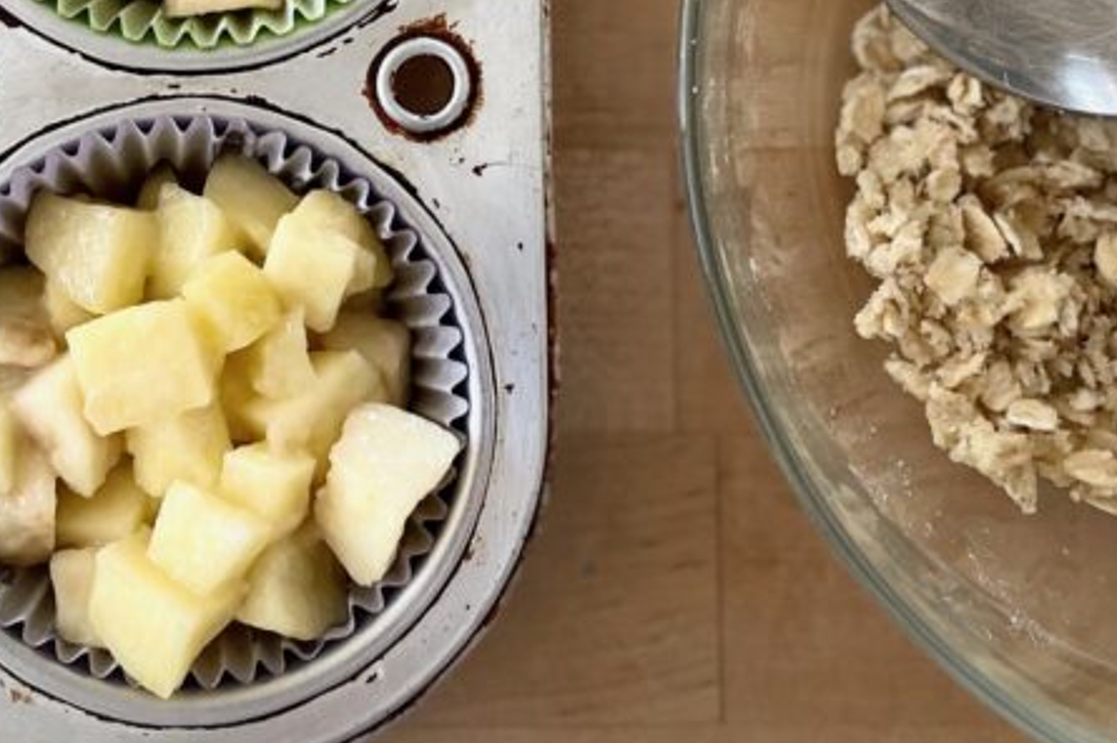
Q: The paper cupcake liner at column 121, row 176 from the pile of diced apple at column 189, row 417, distance?
Options: 6 cm | 3 cm | 2 cm
A: 3 cm
Q: Estimate depth: the paper cupcake liner at column 121, row 176.
Options: 30 cm | 18 cm
A: 30 cm
Q: If you stretched a string from the spot at column 422, row 631 straight to the spot at column 159, row 315, how long would it be?
Options: 3 cm | 5 cm
A: 5 cm
